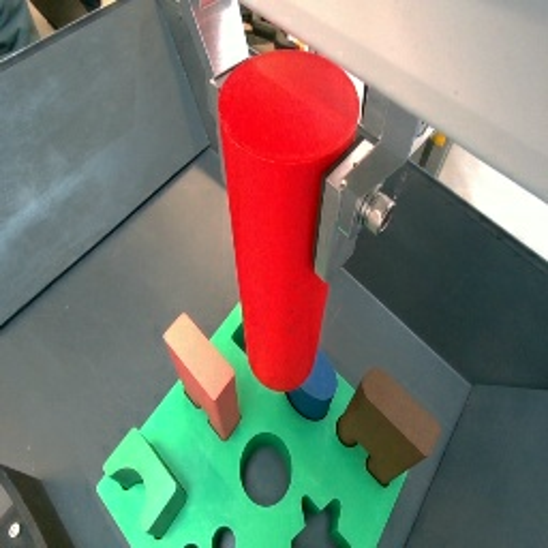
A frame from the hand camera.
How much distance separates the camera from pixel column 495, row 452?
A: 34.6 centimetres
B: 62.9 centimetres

A

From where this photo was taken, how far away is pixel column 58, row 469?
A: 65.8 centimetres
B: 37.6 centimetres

B

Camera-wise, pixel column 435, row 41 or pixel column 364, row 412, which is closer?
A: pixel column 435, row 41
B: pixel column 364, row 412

A

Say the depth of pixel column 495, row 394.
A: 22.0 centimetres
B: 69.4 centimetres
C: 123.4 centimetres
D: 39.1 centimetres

D

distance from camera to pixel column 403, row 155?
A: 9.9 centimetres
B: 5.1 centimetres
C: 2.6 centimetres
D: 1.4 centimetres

A

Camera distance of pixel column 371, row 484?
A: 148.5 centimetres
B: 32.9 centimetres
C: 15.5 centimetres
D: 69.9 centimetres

B

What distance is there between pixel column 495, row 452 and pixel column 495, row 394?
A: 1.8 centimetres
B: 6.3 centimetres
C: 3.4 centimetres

B

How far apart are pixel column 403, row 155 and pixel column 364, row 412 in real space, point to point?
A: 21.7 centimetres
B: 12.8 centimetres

A

